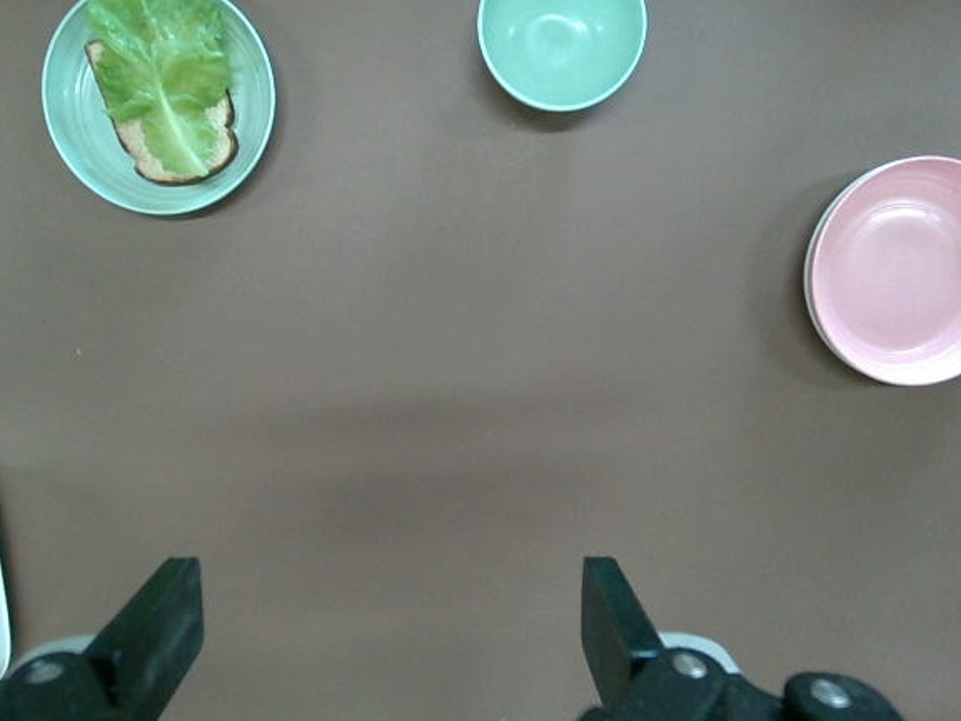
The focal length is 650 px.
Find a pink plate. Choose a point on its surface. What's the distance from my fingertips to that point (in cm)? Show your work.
Where the fingertips would meet: pixel (393, 572), depth ≈ 16.4 cm
Pink plate: pixel (896, 266), depth ≈ 56.9 cm
Forward = object depth - fingertip depth = 56.9 - 16.4 = 40.5 cm
Right of the fingertips ≈ 42.1 cm
Down from the fingertips ≈ -11.7 cm
Straight-line distance = √(forward² + right² + down²) = √(40.5² + 42.1² + (-11.7)²) = 59.6 cm
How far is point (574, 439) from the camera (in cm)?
59.7
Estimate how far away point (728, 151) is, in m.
0.569
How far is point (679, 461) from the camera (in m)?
0.599
